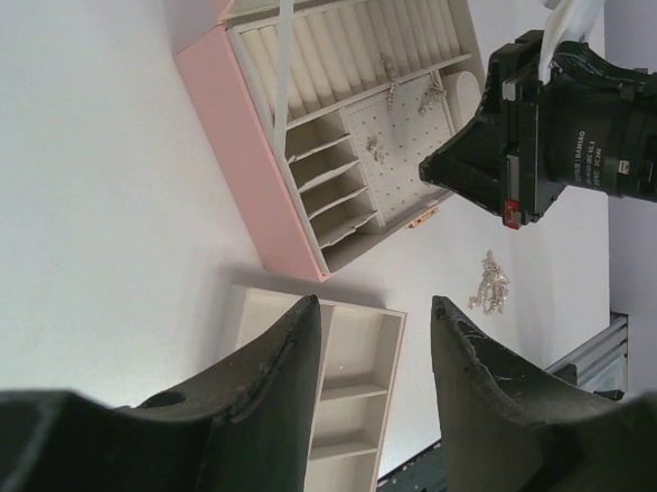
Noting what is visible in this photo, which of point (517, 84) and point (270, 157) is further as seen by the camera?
point (270, 157)

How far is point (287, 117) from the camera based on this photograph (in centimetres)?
31.5

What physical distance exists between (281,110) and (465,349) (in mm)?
249

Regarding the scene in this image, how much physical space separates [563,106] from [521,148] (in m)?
0.029

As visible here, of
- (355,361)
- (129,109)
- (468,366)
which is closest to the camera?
(468,366)

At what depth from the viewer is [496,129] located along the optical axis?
27.5cm

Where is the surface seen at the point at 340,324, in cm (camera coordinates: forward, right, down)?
(43.6, 1.2, 7.1)

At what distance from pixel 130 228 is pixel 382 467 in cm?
33.7

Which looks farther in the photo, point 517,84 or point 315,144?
point 315,144

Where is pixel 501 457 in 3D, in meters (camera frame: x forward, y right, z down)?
(0.058, 0.022, 0.027)

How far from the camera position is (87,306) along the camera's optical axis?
324 mm

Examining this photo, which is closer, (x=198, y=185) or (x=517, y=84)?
(x=517, y=84)

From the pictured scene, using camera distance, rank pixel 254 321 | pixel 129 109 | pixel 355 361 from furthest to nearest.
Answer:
pixel 355 361 → pixel 254 321 → pixel 129 109

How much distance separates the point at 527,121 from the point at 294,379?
0.196 meters

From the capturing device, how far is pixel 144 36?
333mm

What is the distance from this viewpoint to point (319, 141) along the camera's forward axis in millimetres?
338

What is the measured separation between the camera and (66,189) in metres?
0.313

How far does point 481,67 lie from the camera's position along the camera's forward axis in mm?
411

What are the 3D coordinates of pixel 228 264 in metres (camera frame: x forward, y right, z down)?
(0.376, -0.075, 0.014)

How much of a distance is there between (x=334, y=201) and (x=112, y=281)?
15.5 centimetres

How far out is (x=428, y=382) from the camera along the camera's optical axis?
0.519 meters

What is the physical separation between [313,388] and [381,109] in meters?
0.275

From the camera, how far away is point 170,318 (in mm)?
354
